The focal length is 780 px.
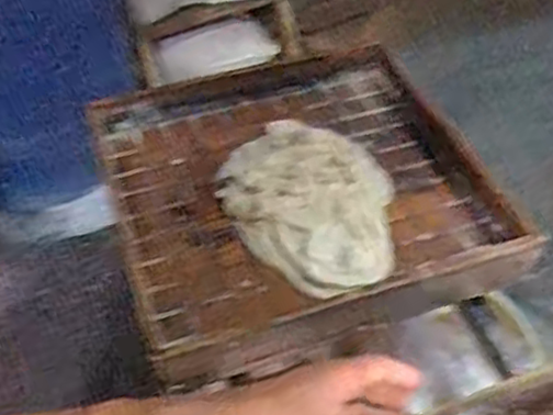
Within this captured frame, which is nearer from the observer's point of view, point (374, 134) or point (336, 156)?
point (336, 156)

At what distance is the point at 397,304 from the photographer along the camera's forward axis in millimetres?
1044

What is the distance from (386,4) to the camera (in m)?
2.637

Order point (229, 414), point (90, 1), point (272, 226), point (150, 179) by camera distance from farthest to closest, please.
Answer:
1. point (90, 1)
2. point (150, 179)
3. point (272, 226)
4. point (229, 414)

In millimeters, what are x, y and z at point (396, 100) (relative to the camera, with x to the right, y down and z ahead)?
(213, -190, 1358)

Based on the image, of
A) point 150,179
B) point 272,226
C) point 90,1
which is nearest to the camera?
point 272,226

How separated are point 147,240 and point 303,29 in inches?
54.98

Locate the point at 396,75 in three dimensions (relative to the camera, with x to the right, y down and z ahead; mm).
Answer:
(212, -233, 1348)

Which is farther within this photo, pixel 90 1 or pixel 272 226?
pixel 90 1

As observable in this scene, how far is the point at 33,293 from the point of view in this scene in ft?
6.205

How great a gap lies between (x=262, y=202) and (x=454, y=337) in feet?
1.403

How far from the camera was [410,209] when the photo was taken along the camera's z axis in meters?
1.208

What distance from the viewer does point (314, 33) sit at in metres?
2.457

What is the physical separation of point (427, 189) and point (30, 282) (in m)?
1.085

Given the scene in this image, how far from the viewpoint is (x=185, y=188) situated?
4.141 feet

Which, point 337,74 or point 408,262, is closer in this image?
point 408,262

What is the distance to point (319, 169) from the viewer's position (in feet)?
3.908

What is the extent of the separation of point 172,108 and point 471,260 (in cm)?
57.8

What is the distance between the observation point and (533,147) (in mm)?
2207

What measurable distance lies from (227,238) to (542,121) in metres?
1.372

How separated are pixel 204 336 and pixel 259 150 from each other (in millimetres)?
354

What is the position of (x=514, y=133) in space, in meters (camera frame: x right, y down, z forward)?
(0.694, -0.216, 2.220)

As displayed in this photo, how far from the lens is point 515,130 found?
222.2cm
